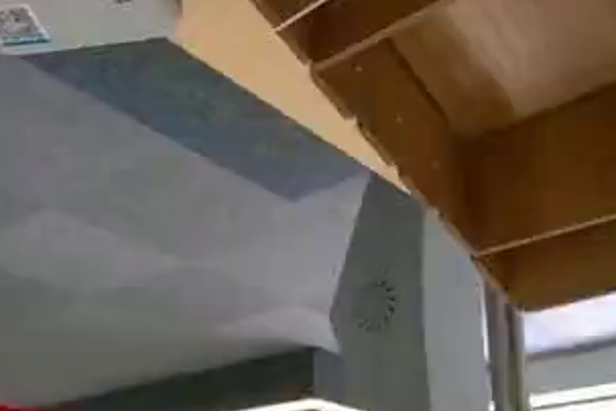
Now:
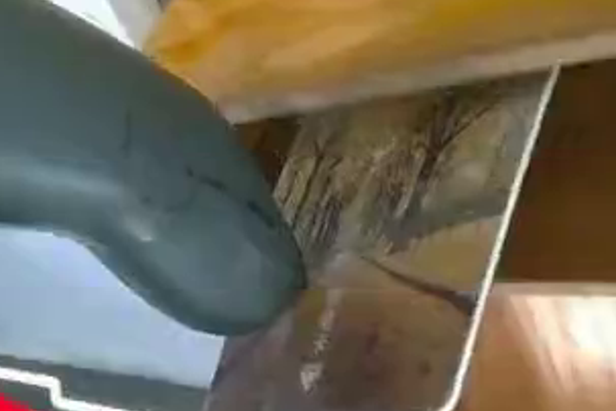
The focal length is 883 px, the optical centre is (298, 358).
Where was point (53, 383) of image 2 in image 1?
out of view
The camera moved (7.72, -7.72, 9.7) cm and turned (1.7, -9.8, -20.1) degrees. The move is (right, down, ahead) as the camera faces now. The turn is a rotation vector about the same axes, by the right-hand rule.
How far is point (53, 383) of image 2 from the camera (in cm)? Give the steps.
Match in image 1: out of view, so can't triangulate
Depth by eye ≈ 518.4 cm
